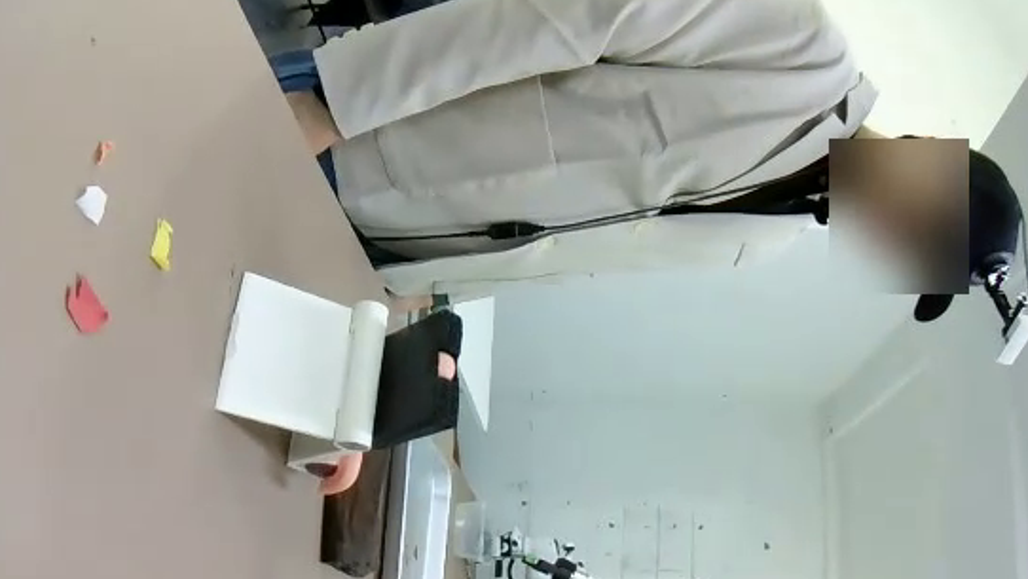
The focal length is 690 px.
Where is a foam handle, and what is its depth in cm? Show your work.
Pixel: (368, 316)
Edge pixels: (351, 448), (372, 302)
Apparent size = sqrt((372 - 351)**2 + (448 - 302)**2) = 148 px
Real size ~ 10.9 cm
Distance = focal length * real size / apparent size = 690 * 10.9 / 148 = 50.8 cm
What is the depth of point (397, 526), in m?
0.82
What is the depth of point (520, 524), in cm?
389.0
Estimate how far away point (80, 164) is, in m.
0.29
